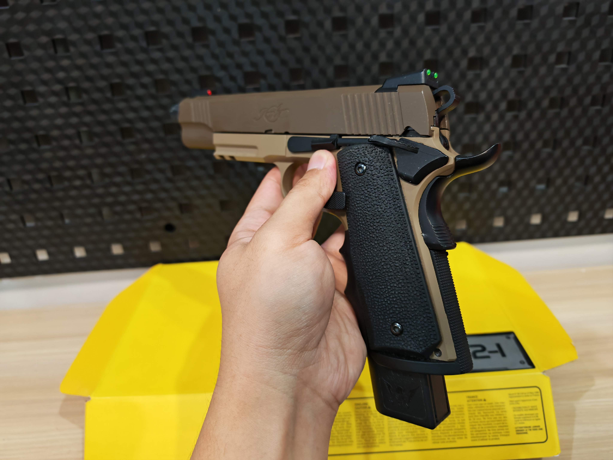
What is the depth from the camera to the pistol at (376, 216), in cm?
25.9
